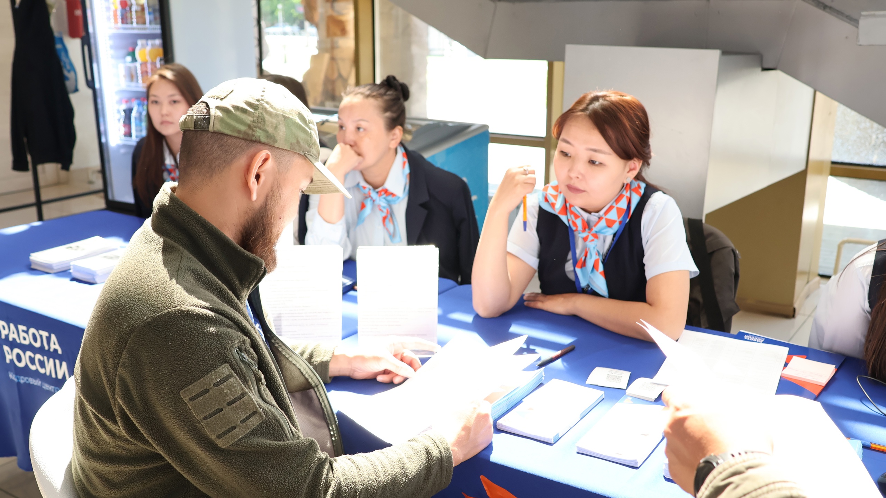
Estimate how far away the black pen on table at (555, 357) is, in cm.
172.7
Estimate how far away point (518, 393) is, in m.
1.496
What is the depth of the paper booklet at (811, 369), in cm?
162.9
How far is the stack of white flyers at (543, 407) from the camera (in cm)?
143.4
